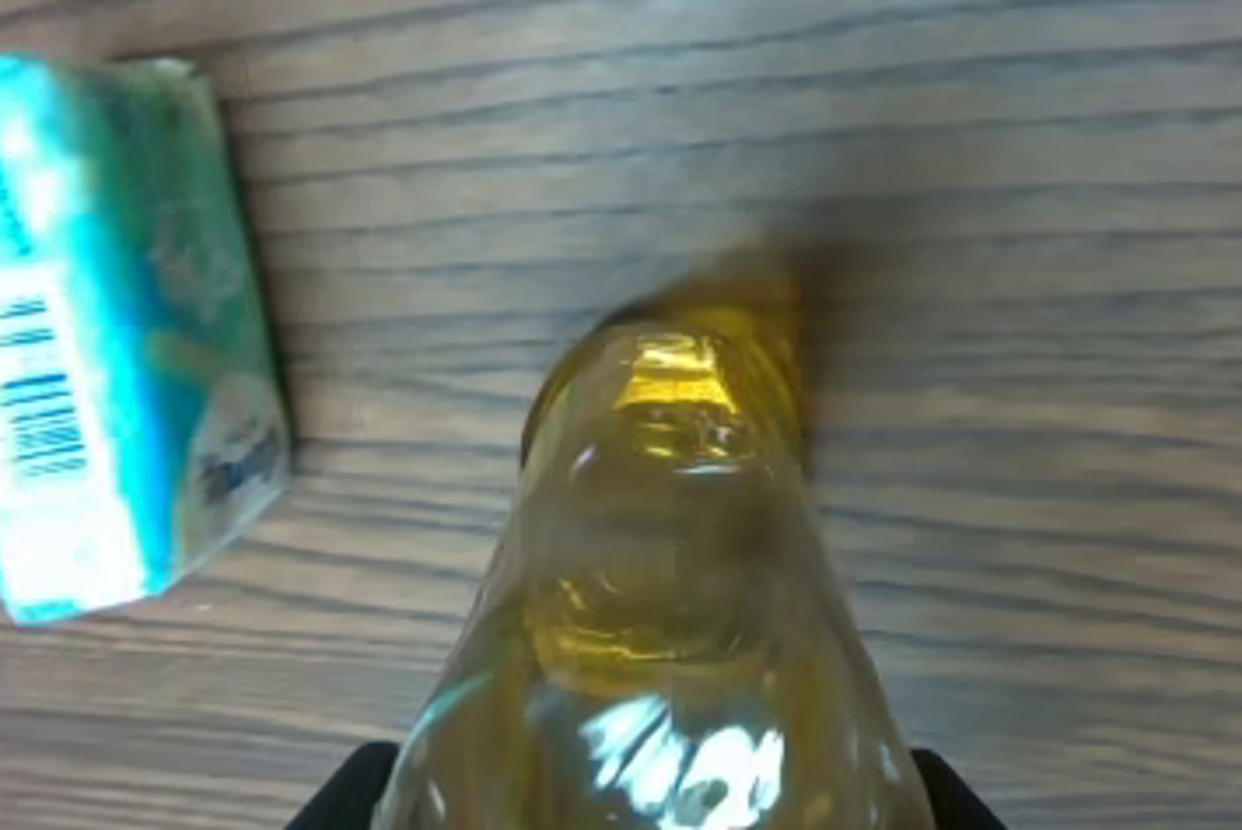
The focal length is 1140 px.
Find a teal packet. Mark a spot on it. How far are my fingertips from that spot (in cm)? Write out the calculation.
Where the fingertips would meet: pixel (677, 806), depth: about 9.5 cm
Teal packet: pixel (71, 257), depth: about 14.8 cm
Forward = object depth - fingertip depth = 14.8 - 9.5 = 5.3 cm
Right of the fingertips: about -8.0 cm
Down from the fingertips: about -5.2 cm
Straight-line distance = sqrt(forward^2 + right^2 + down^2) = sqrt(5.3^2 + (-8.0)^2 + (-5.2)^2) = 10.9 cm
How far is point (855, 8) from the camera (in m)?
0.17
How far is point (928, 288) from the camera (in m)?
0.18
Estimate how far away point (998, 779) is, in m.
0.20
